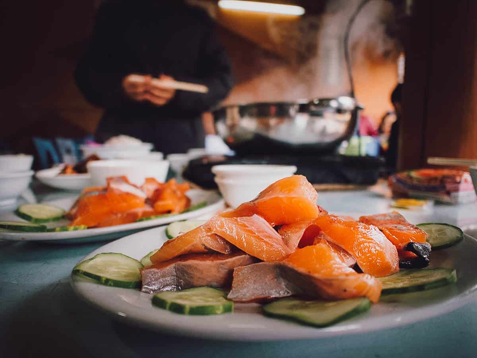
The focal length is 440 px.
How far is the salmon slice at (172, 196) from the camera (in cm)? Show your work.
Opposite edges: (148, 199), (190, 199)
Physical span ~ 5.1 cm
Apparent span = 190 - 148 = 42 px
Depth = focal length * physical span / apparent span = 440 * 5.1 / 42 = 53.4 cm
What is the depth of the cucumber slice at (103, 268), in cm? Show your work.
Opposite edges: (73, 268), (141, 278)
Physical span ~ 4.6 cm
Apparent span = sqrt((141 - 73)**2 + (278 - 268)**2) = 69 px
Depth = focal length * physical span / apparent span = 440 * 4.6 / 69 = 29.3 cm
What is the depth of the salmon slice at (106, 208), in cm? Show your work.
Opposite edges: (71, 212), (145, 204)
Physical span ~ 8.2 cm
Apparent span = sqrt((145 - 71)**2 + (212 - 204)**2) = 74 px
Depth = focal length * physical span / apparent span = 440 * 8.2 / 74 = 48.8 cm
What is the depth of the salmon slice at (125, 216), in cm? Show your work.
Opposite edges: (96, 225), (153, 210)
Physical span ~ 6.6 cm
Apparent span = sqrt((153 - 96)**2 + (225 - 210)**2) = 59 px
Depth = focal length * physical span / apparent span = 440 * 6.6 / 59 = 49.2 cm
